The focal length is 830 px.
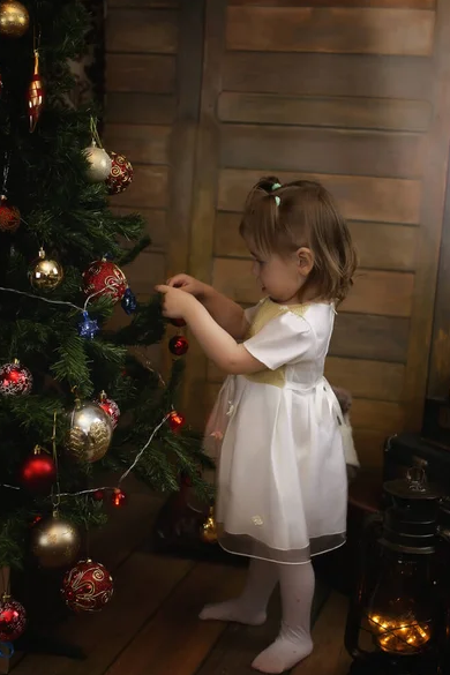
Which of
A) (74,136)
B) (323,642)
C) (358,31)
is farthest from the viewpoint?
(358,31)

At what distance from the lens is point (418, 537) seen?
1523 millimetres

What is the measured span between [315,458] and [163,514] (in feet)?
2.29

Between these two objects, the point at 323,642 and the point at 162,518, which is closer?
the point at 323,642

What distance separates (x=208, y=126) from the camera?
2286mm

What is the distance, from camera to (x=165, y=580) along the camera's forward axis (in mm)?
2067

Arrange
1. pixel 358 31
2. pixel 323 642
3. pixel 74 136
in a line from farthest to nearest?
pixel 358 31, pixel 323 642, pixel 74 136

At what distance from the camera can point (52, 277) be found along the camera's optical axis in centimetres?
140

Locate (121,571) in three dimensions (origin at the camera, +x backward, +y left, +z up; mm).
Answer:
(-2102, 262, -594)

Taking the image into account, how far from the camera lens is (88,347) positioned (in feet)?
4.85

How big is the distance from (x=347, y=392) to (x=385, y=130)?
0.70m

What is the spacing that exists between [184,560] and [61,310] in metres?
0.97

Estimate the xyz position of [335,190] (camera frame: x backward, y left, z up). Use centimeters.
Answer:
(-225, -30, 40)

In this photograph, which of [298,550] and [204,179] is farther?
[204,179]

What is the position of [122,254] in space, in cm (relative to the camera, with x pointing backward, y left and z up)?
(-160, 20, 16)

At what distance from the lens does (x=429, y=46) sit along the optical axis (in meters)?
2.13

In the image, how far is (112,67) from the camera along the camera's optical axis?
2.32 metres

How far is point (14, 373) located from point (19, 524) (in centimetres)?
27

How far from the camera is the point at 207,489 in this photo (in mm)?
1651

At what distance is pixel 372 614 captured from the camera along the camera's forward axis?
163cm

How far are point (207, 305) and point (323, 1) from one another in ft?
2.95

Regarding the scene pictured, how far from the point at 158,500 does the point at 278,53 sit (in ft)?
4.36
